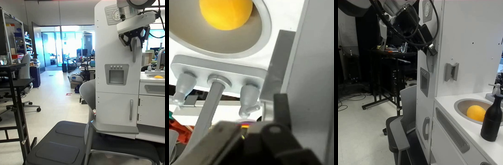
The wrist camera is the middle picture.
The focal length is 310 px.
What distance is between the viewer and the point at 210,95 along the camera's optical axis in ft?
1.537

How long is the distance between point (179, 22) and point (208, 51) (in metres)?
0.054

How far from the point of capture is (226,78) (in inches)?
18.29

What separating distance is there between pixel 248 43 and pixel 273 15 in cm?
7.1

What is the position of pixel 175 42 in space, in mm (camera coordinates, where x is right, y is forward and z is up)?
(-107, 453, 57)

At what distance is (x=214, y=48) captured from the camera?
43.9cm

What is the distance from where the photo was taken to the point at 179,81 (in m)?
0.478

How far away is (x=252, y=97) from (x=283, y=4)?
0.545ft

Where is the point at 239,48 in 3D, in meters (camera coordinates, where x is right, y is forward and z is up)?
(-0.016, 0.425, 0.047)

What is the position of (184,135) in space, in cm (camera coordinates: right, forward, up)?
(-28.9, 140.1, -23.3)

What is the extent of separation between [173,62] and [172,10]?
0.089 meters

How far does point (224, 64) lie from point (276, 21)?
5.07 inches

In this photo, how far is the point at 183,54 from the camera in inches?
18.64

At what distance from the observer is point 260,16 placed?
0.357 metres

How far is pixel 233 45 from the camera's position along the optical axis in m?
0.429

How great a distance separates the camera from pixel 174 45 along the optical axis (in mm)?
461

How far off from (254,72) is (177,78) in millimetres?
122

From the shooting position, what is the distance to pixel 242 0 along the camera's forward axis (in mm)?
371
